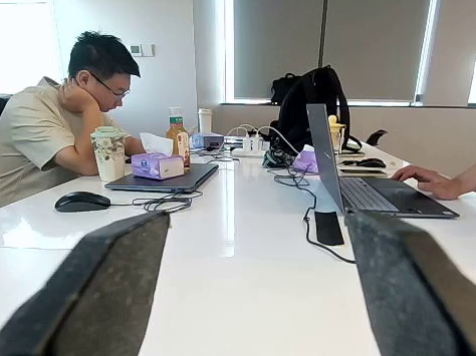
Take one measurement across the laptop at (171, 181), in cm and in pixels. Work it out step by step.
Actual size ≈ 26.7 cm
Edge pixels: (120, 190), (212, 174)
Size in pixels = √((212 − 120)² + (190 − 174)²) = 93 px
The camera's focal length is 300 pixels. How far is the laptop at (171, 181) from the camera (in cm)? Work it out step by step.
Depth = focal length × actual size / size in pixels = 300 × 26.7 / 93 = 86.1 cm
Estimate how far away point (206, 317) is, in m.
0.348
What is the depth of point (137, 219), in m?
0.087
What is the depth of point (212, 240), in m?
0.536
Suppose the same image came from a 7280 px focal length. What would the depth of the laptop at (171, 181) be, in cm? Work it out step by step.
Depth = focal length × actual size / size in pixels = 7280 × 26.7 / 93 = 2090.1 cm
